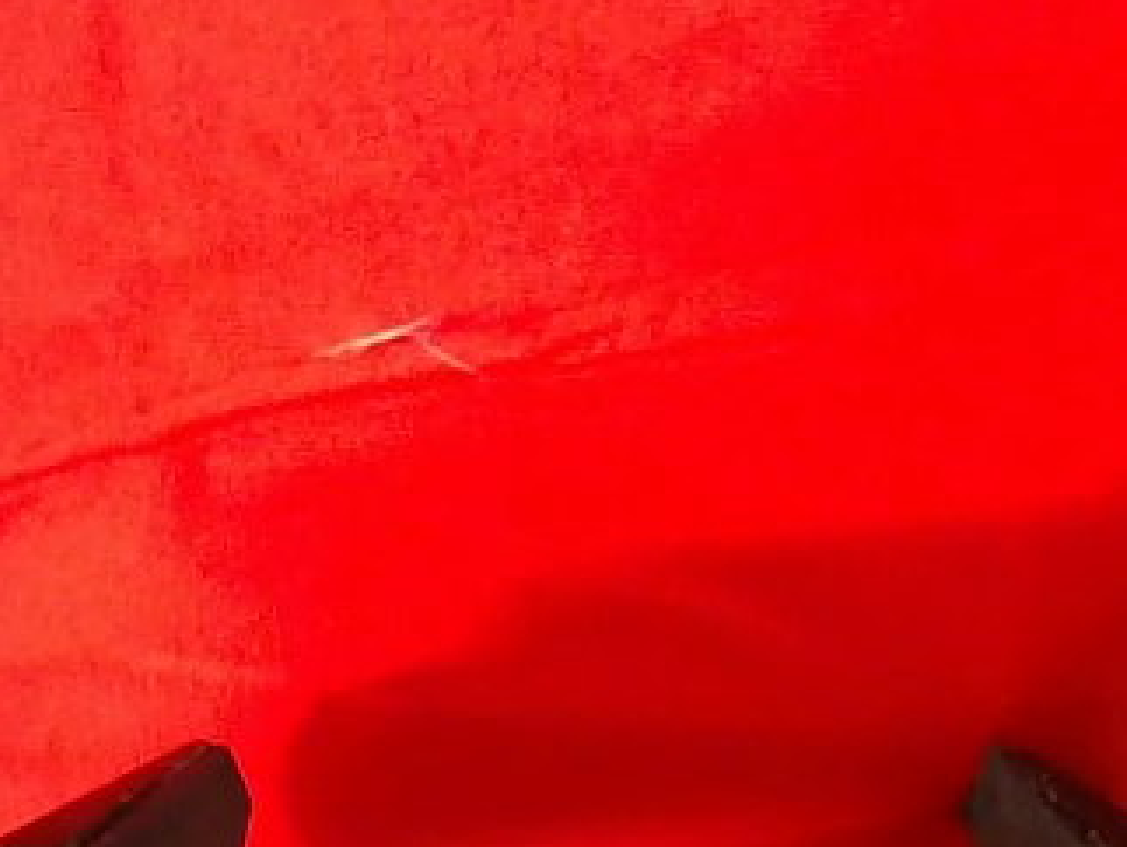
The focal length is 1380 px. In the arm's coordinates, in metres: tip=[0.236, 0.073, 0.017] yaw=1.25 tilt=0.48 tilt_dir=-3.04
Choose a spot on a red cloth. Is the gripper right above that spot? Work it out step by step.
Red cloth: pixel (607, 316)
Going straight down, the gripper lands at: (608, 779)
Gap right in the image: about -0.001 m
Gap up in the image: about 0.048 m
Image right, in the arm's axes = (cos(yaw), sin(yaw)) = (cos(1.25), sin(1.25)) = (0.315, 0.949)
Image up, in the arm's axes = (-sin(yaw), cos(yaw)) = (-0.949, 0.315)
Move = gap right * image right + gap up * image up = -0.001 * (0.315, 0.949) + 0.048 * (-0.949, 0.315) = (-0.046, 0.014) m
New position = tip + move = (0.236, 0.073) + (-0.046, 0.014) = (0.190, 0.087) m
Distance to move = sqrt((-0.046)^2 + 0.014^2) = 0.048 m
Lined up (within 0.02 m)? 0.048 >= 0.02, so no
